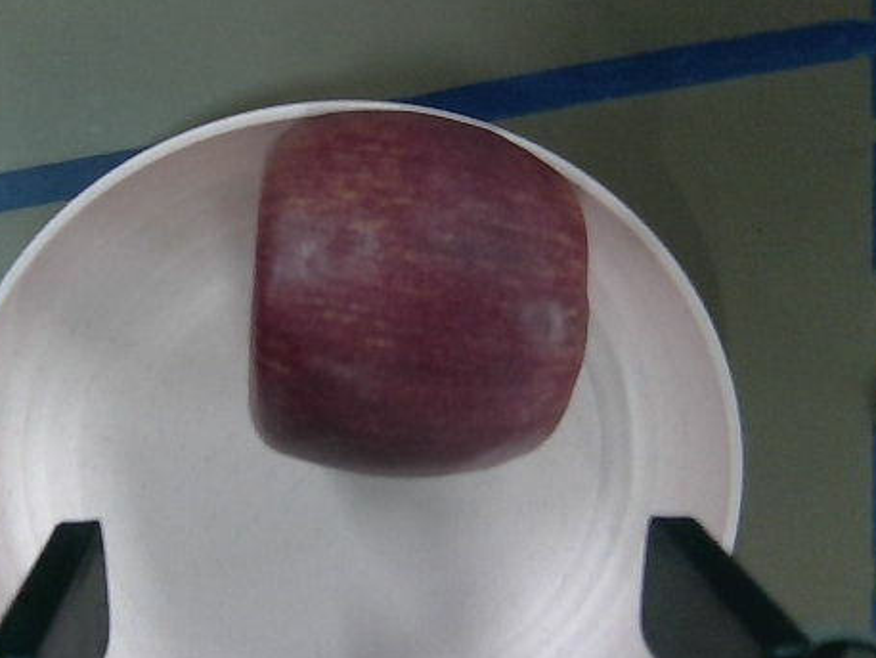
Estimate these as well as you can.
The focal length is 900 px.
Quick check: fingertips to the plate at (255, 636), along the approach axis, how far? Roughly is fine. Tell me briefly.
Approximately 0.09m.
If I want the fingers aimed exactly at the plate at (255, 636), how do I shift them without going forward? Roughly is fine. Tell me briefly.
Just 0.03m to the left and 0.07m down.
